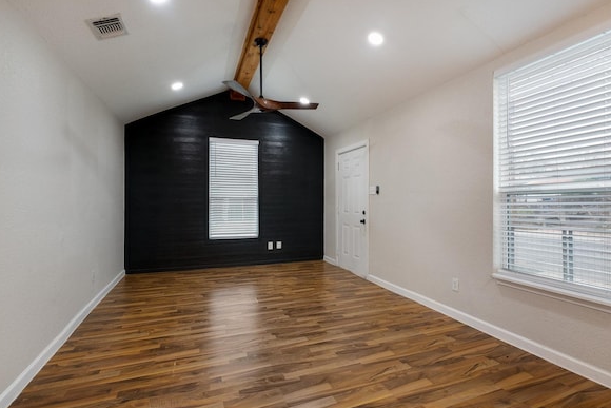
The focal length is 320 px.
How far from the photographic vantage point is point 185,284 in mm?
4596

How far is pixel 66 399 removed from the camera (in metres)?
1.93

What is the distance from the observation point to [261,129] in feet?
19.3

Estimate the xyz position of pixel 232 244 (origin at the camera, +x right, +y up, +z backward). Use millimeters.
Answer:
(-1306, -715, -5749)

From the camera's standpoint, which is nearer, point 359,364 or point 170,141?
point 359,364

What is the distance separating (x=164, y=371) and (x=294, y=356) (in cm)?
92

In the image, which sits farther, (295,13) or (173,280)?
(173,280)

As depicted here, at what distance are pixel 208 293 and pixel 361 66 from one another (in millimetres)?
3345

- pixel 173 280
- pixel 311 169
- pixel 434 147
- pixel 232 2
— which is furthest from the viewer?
pixel 311 169

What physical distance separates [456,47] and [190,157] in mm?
4295

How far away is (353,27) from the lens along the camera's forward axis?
302 cm

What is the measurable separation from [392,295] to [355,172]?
209 centimetres

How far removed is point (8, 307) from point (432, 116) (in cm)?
394

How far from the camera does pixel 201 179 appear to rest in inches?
220

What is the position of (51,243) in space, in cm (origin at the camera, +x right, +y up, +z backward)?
(-196, -30, -249)

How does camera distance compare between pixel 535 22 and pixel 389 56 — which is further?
pixel 389 56

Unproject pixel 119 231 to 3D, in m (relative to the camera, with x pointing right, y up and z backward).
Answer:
(-2.79, -0.41, -4.84)

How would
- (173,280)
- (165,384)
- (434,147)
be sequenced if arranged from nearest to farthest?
(165,384) < (434,147) < (173,280)

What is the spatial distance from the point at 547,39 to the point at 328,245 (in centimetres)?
451

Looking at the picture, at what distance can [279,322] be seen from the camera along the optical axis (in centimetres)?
316

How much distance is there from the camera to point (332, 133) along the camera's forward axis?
5924mm

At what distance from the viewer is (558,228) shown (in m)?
2.43

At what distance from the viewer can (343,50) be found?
11.2 ft
